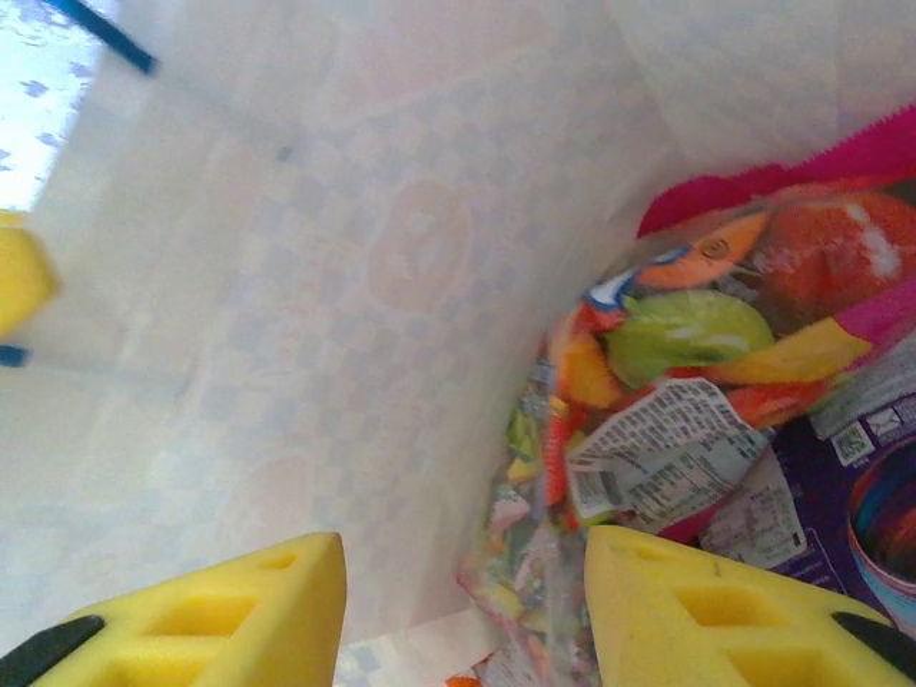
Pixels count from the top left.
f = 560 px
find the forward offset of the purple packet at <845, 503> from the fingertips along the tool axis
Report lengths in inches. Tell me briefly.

That'd be 2.9 inches.

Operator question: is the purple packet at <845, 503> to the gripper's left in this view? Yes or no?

no

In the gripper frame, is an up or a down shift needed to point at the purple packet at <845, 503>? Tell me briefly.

Go down.

